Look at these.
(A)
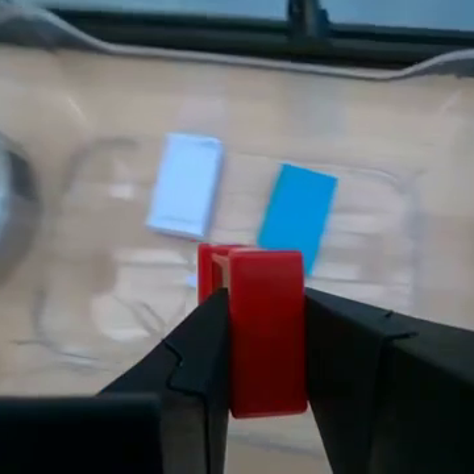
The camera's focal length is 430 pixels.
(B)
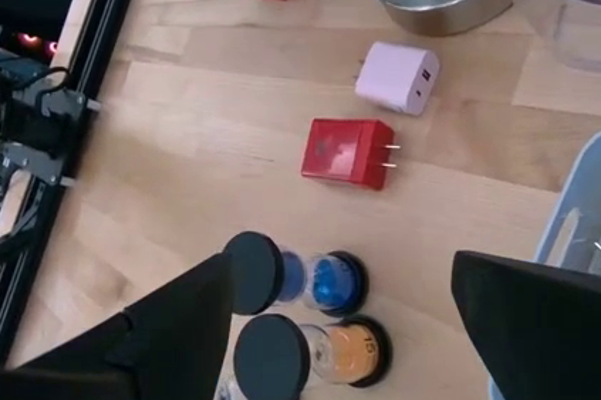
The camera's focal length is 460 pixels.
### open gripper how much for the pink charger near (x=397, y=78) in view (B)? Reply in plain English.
The span of the pink charger near (x=397, y=78) in view (B) from edge to edge is 5.1 centimeters.

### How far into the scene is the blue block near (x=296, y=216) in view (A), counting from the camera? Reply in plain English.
The range from the camera to the blue block near (x=296, y=216) in view (A) is 24.9 centimeters.

